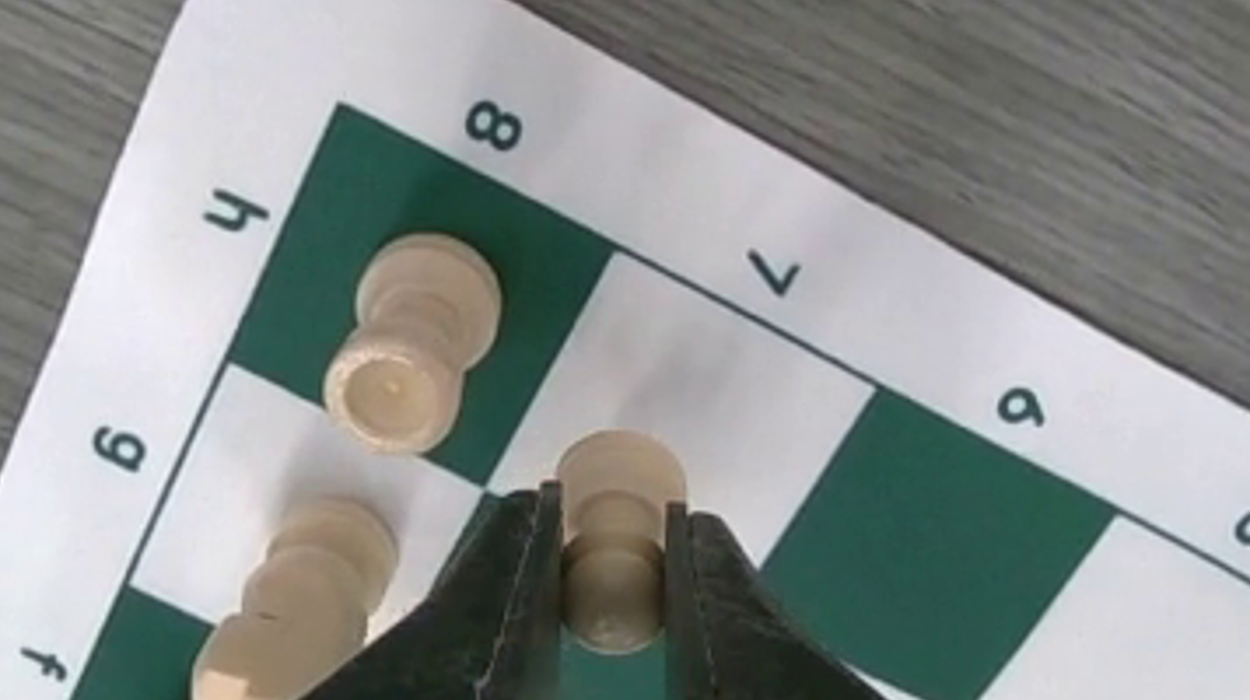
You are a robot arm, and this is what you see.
Tell me the width of the tiny cream chess pawn at column 432, row 302 in the real world. No need to be exact. 13 millimetres
What depth does the camera see the green-and-white checked board at? No need to be exact. 180 millimetres
